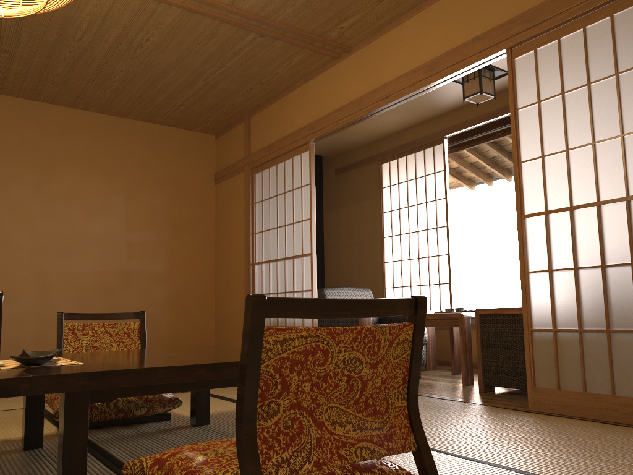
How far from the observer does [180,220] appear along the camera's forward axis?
5.73m

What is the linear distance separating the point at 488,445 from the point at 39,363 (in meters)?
1.62

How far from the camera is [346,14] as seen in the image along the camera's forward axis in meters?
3.68

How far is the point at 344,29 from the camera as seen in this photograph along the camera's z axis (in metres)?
3.87

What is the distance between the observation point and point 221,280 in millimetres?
5753

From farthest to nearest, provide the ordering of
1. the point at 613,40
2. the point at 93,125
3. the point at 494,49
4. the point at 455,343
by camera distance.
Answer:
the point at 93,125 → the point at 455,343 → the point at 494,49 → the point at 613,40

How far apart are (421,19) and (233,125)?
2.66m

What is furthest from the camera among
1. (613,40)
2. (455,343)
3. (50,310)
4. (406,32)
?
(50,310)

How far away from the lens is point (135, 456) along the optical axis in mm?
2009

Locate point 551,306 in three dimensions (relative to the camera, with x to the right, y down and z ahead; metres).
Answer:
(1.17, 0.29, 2.74)

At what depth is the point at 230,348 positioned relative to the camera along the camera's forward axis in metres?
2.54

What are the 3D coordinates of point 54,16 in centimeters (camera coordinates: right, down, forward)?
(-174, -154, 363)

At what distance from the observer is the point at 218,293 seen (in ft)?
19.0

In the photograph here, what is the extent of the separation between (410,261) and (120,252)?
9.73ft

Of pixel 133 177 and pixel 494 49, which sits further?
pixel 133 177

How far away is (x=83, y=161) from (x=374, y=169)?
315 centimetres

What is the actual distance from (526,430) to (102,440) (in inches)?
70.1

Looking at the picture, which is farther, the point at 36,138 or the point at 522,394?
the point at 36,138

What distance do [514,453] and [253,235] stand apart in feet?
12.0

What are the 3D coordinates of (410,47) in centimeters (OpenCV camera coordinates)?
(62, -133, 364)

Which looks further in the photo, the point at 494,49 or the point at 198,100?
the point at 198,100

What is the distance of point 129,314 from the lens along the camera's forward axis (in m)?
3.23

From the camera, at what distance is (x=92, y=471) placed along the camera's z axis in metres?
1.82
